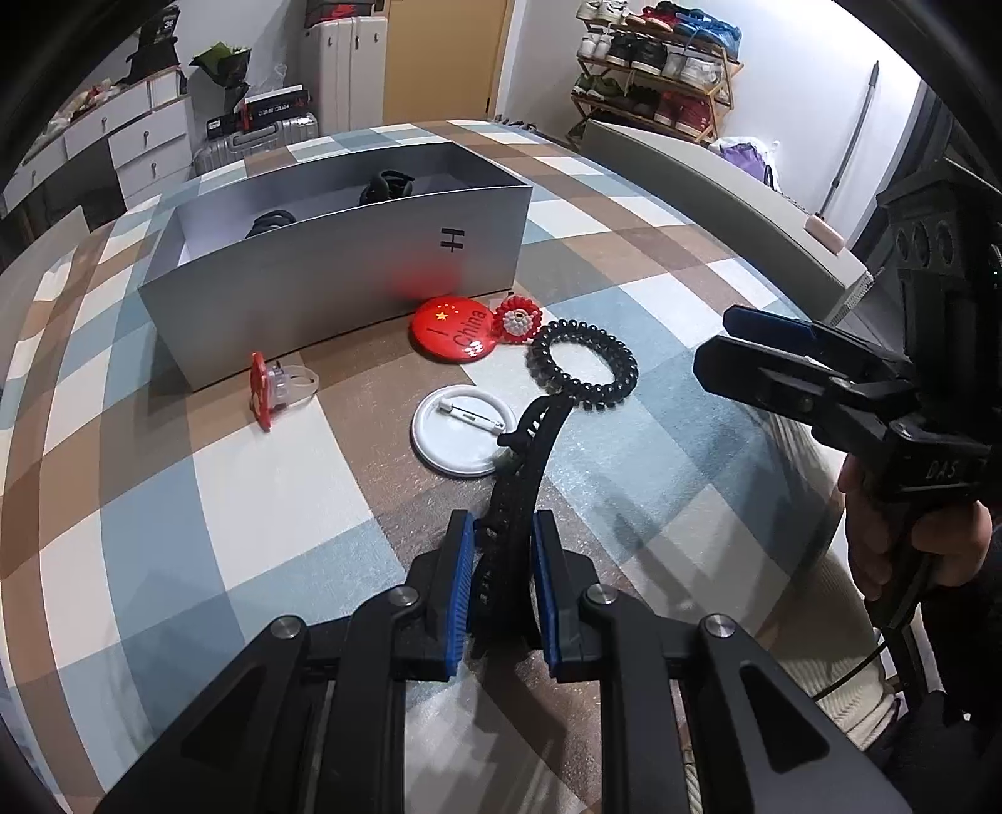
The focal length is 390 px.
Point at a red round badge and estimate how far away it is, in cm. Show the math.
Pixel: (454, 329)
Endpoints: (411, 329), (491, 329)
Apparent size = 491 - 411 = 80 px
True size ~ 3.8 cm
Distance = focal length * true size / apparent size = 390 * 3.8 / 80 = 18.5 cm
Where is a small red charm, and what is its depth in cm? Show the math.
Pixel: (516, 317)
Endpoints: (494, 319), (542, 319)
Apparent size = 542 - 494 = 48 px
True size ~ 2.3 cm
Distance = focal length * true size / apparent size = 390 * 2.3 / 48 = 18.7 cm
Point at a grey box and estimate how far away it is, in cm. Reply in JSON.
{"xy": [224, 295], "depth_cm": 11.9}
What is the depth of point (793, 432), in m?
0.186
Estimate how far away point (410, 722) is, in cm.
9.1
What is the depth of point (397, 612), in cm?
7.2
